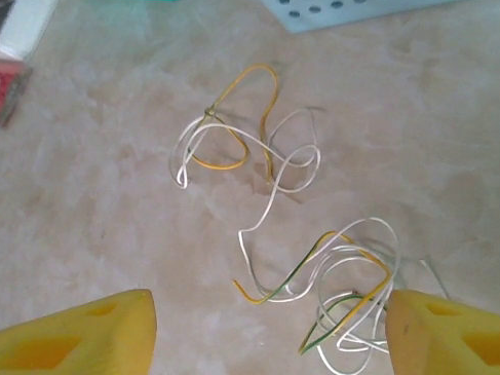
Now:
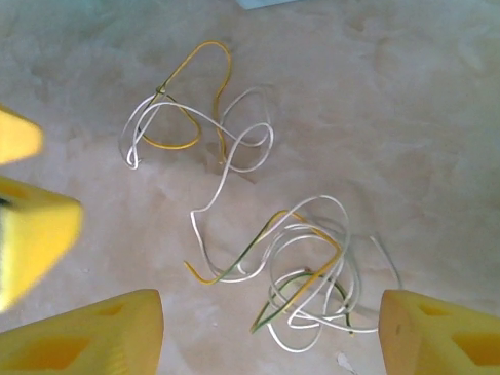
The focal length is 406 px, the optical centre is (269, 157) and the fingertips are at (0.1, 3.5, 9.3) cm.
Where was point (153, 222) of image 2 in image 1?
[201, 240]
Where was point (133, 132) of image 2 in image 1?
[183, 152]
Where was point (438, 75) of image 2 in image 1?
[490, 96]
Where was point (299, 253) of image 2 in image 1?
[347, 275]
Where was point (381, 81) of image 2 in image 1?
[429, 102]
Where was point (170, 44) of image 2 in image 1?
[218, 68]
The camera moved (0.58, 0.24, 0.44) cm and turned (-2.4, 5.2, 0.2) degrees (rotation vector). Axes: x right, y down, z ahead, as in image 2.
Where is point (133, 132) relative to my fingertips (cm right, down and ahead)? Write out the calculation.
Same point in image 1: (183, 152)
Lens distortion: small
Without the rotation = (183, 152) rotated by (2.4, -5.2, -0.2) degrees = (143, 135)
Disparity in x = 143 − 133 = 10 px
Pixels from centre = 143 − 269 = -126 px
Depth = (focal length × move right − pixels from centre × move ahead) ÷ disparity = (406 × 0.58 − (-126) × 0.44) ÷ 10 = (235.48 − (-55.44)) ÷ 10 = 290.92 ÷ 10 = 29.1 cm
Right of the camera = (x − centre x) × depth ÷ focal length = (133 − 269) × 29.1 ÷ 406 = -9.7 cm
Down from the camera = (y − centre y) × depth ÷ focal length = (132 − 157) × 29.1 ÷ 406 = -1.8 cm
From the fingertips = (right, down, depth) − fingertips = (-9.7, -1.8, 29.1) − (0.1, 3.5, 9.3) = (-9.8, -5.3, 19.8) cm
If I closed now, would that point be between the fingertips? no
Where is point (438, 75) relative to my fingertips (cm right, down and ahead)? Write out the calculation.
Same point in image 1: (490, 96)
Lens distortion: small
Without the rotation = (490, 96) rotated by (2.4, -5.2, -0.2) degrees = (445, 81)
Disparity in x = 445 − 438 = 7 px, too small to triangulate
Estimated depth ≈ 21.3 cm
Right of the camera = (x − centre x) × depth ÷ focal length = (438 − 269) × 21.3 ÷ 406 = 8.9 cm
Down from the camera = (y − centre y) × depth ÷ focal length = (75 − 157) × 21.3 ÷ 406 = -4.3 cm
From the fingertips = (right, down, depth) − fingertips = (8.9, -4.3, 21.3) − (0.1, 3.5, 9.3) = (8.8, -7.8, 12.0) cm
If I closed now, would that point be between the fingertips? no
